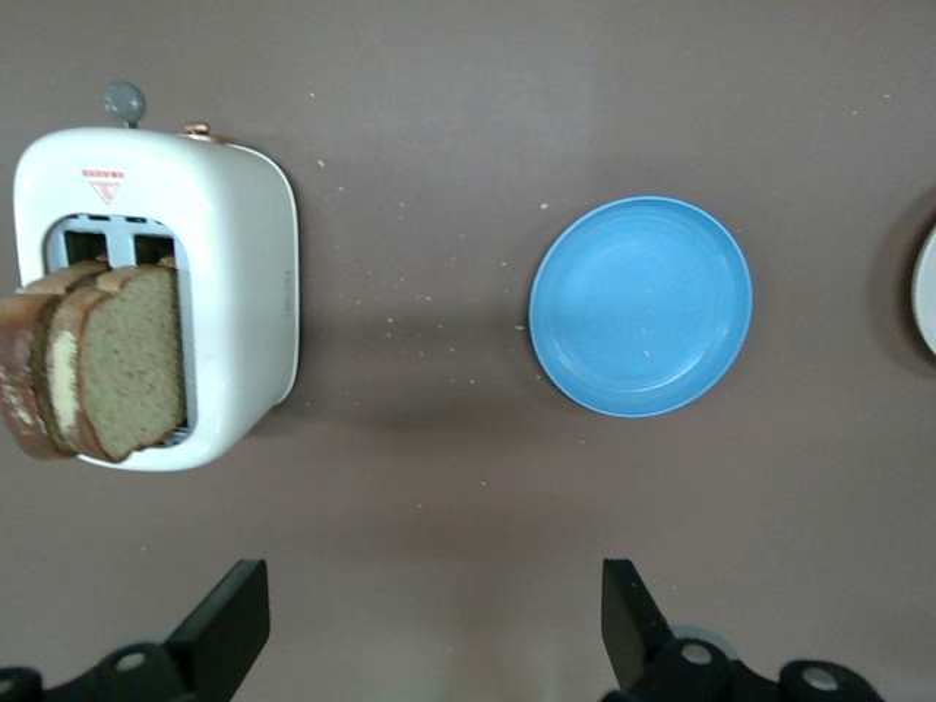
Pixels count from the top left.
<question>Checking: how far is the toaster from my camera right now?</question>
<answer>33.6 cm.</answer>
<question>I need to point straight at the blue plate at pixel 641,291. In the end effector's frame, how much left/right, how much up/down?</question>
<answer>Right 16.3 cm, up 9.1 cm.</answer>
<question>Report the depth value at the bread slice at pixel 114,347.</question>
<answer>31.4 cm.</answer>
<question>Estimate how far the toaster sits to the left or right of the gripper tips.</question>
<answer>Left 19.0 cm.</answer>
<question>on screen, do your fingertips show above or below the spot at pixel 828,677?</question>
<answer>Above.</answer>
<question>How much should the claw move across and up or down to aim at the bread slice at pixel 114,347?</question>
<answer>Left 19.0 cm, up 5.4 cm.</answer>
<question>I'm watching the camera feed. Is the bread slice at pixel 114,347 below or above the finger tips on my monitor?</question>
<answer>Above.</answer>
